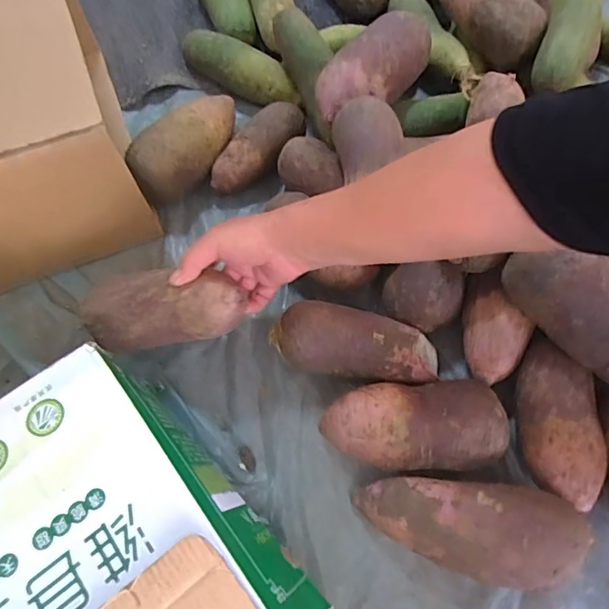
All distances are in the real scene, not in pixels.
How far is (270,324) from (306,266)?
0.141 meters

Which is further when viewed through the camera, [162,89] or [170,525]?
[162,89]

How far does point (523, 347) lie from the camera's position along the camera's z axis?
43.7 cm

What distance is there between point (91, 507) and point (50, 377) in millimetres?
103

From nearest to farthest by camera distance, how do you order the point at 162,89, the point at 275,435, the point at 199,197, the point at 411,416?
1. the point at 411,416
2. the point at 275,435
3. the point at 199,197
4. the point at 162,89

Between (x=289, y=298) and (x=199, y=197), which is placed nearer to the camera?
(x=289, y=298)

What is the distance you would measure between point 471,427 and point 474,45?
46.8 cm

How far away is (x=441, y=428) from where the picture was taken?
39.7 centimetres

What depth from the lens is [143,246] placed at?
57.3 centimetres

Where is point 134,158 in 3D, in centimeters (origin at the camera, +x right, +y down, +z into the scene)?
(-18.7, -16.2, 54.1)

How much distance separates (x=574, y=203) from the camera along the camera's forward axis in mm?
240

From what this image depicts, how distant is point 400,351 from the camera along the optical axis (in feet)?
1.442

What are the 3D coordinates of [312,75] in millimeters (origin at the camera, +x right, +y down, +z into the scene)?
(9, -274, 585)

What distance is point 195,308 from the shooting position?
16.59 inches

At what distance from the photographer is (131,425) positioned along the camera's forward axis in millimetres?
347

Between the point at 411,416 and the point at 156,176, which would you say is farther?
the point at 156,176

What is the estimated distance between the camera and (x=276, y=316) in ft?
1.748

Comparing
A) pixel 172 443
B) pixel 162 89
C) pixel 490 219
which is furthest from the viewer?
pixel 162 89

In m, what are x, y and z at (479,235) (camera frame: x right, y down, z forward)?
(0.106, -0.042, 0.297)

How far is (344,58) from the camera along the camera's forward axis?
0.522m

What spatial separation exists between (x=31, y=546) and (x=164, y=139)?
1.342ft

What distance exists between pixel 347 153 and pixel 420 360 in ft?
0.703

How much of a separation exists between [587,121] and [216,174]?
16.40 inches
